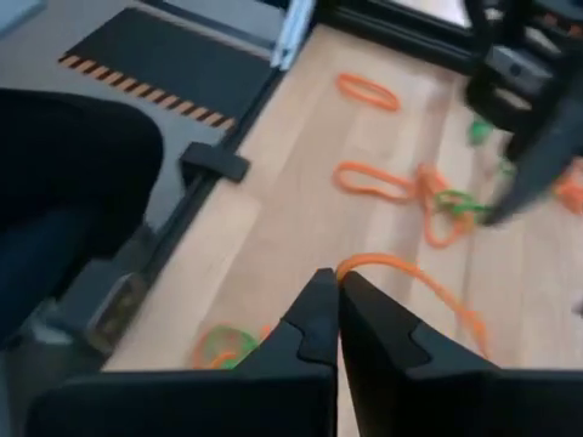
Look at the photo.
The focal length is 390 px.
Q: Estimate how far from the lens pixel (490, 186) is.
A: About 38.9 centimeters
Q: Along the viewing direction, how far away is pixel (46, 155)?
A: About 53.8 centimeters
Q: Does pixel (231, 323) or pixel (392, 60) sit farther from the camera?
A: Pixel (392, 60)
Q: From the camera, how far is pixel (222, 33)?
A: About 170.7 centimeters
